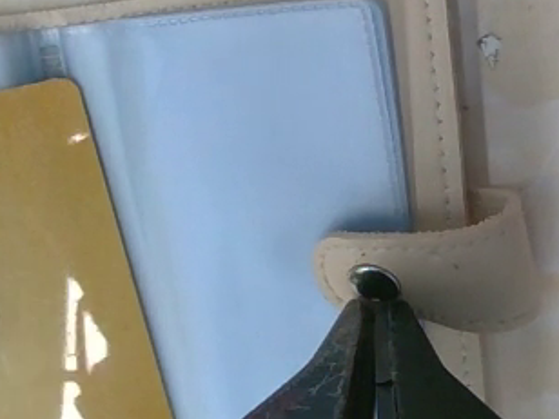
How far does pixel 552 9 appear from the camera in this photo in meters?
0.130

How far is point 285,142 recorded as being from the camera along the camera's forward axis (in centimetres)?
14.7

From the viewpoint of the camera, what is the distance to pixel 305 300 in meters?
0.155

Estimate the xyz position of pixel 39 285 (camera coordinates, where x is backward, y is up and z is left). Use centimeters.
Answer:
(-16.4, -1.5, 4.6)

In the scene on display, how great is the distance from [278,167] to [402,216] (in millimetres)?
25

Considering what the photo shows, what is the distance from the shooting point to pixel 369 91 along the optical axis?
0.138m

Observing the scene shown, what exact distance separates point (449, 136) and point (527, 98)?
0.051 feet

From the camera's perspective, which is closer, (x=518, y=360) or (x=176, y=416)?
(x=518, y=360)

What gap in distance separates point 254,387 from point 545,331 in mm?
61

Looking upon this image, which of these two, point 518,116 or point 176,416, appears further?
point 176,416

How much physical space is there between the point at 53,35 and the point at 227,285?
2.34 inches

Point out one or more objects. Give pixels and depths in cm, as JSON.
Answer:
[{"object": "sleeve", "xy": [249, 147], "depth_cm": 14.9}, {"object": "open card holder", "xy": [431, 75], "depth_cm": 13.7}, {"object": "gold credit card", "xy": [4, 265], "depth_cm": 16.2}]

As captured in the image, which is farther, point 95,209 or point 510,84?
point 95,209

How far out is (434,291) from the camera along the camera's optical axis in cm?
13.9

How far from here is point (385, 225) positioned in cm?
14.4

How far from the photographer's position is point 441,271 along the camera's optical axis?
137 mm

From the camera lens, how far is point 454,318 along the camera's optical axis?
142 mm

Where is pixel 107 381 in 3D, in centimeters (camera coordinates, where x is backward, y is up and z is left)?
(-17.0, -3.6, 3.5)
